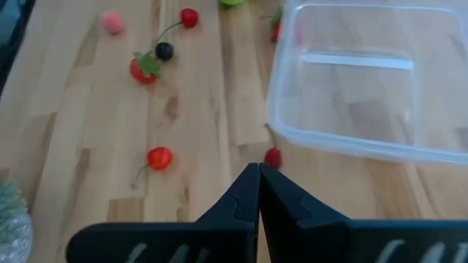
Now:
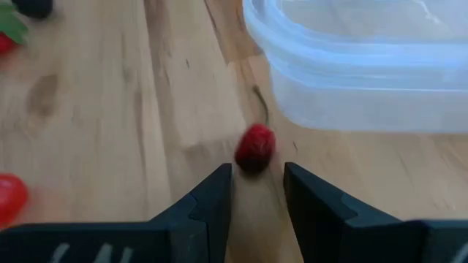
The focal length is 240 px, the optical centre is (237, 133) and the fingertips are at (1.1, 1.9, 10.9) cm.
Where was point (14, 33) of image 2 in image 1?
[155, 71]
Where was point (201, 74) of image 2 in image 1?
[250, 106]
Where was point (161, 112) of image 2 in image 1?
[228, 125]
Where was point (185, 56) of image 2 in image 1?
[242, 94]
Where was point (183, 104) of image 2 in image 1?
[239, 122]
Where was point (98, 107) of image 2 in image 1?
[198, 118]
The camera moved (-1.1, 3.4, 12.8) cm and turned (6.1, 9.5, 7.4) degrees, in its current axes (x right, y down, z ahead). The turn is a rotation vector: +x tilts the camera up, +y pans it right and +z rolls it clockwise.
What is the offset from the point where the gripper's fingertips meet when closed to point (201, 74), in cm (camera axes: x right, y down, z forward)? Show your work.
Match in image 1: (250, 106)
Lens distortion: small
Without the rotation = (250, 106) rotated by (-6.1, -9.5, -7.4) degrees = (208, 133)
Parallax in y = 133 - 74 = 59 px
Pixels from centre = 133 - 133 = 0 px
Depth = (focal length * move down - pixels from centre * move ahead) / parallax = (240 * 3.4 - 0 * 12.8) / 59 = (816 - 0) / 59 = 816 / 59 = 13.8 cm
Right of the camera = (x - centre x) * depth / focal length = (201 - 237) * 13.8 / 240 = -2.1 cm
Down from the camera = (y - centre y) * depth / focal length = (74 - 133) * 13.8 / 240 = -3.4 cm
Offset = (right, down, depth) - fingertips = (-2.1, -3.4, 13.8) - (1.1, 1.9, 10.9) = (-3.2, -5.3, 2.9) cm
Between the fingers? no
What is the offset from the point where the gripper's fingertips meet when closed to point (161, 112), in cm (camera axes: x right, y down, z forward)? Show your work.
Match in image 1: (228, 125)
Lens distortion: small
Without the rotation = (228, 125) rotated by (-6.1, -9.5, -7.4) degrees = (188, 155)
Parallax in y = 155 - 112 = 43 px
Pixels from centre = 155 - 133 = 22 px
Depth = (focal length * move down - pixels from centre * move ahead) / parallax = (240 * 3.4 - 22 * 12.8) / 43 = (816 - 281.6) / 43 = 534.4 / 43 = 12.4 cm
Right of the camera = (x - centre x) * depth / focal length = (161 - 237) * 12.4 / 240 = -3.9 cm
Down from the camera = (y - centre y) * depth / focal length = (112 - 133) * 12.4 / 240 = -1.1 cm
Offset = (right, down, depth) - fingertips = (-3.9, -1.1, 12.4) - (1.1, 1.9, 10.9) = (-5.0, -3.0, 1.5) cm
Between the fingers? no
